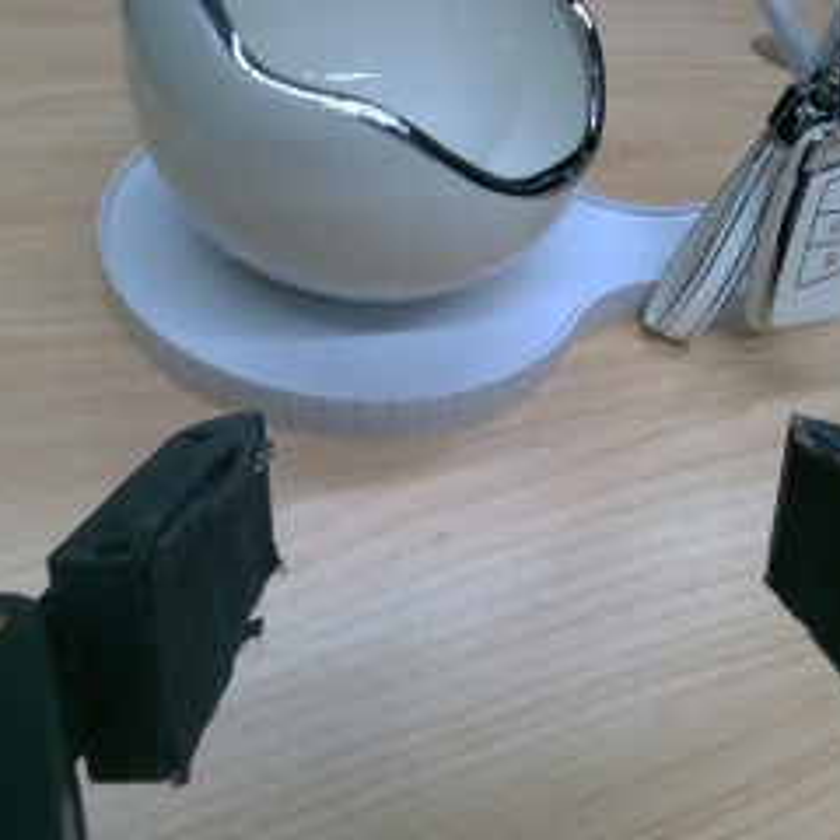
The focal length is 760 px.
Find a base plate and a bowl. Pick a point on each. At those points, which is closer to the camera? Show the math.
Base plate: at (351, 369), depth ≈ 22.4 cm
Bowl: at (372, 131), depth ≈ 17.0 cm
Compare the depths: 17.0 < 22.4
Closer to the camera: bowl
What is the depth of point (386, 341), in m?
0.23
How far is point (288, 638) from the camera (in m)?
0.18
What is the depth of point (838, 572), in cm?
8.7
